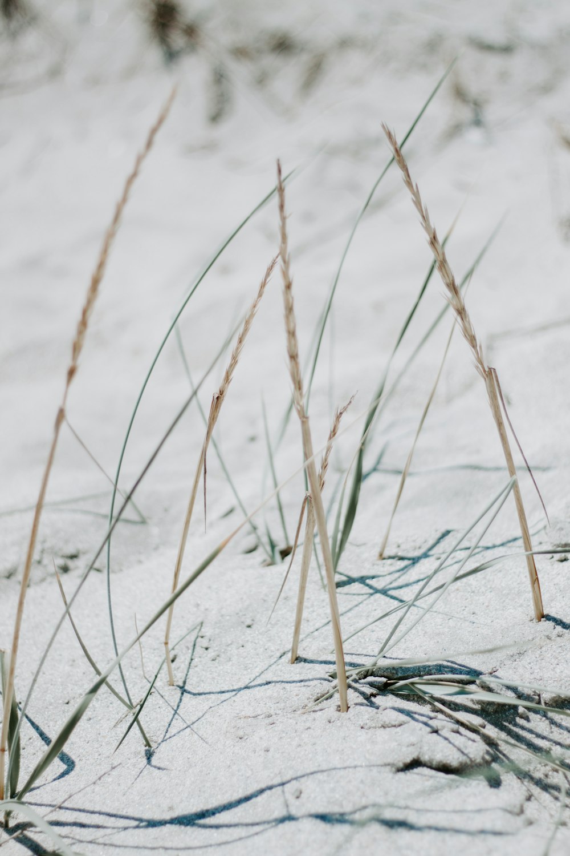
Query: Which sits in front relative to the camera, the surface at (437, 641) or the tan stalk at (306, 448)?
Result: Pretty sure it's the tan stalk at (306, 448).
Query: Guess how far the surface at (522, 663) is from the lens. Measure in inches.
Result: Estimated at 40.5 in.
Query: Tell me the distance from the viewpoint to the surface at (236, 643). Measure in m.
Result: Roughly 1.194 m from the viewpoint.
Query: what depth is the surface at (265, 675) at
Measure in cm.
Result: Roughly 110.5 cm.
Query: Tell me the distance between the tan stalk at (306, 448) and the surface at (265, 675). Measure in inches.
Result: Approximately 13.7 in.
